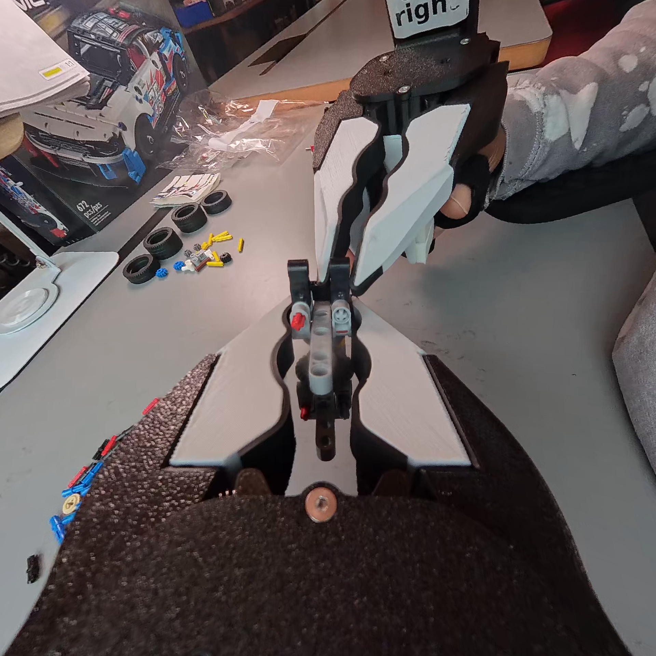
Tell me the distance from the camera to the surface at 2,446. 10.0 in
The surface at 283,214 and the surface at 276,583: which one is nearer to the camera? the surface at 276,583
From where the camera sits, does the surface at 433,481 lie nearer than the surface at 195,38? yes
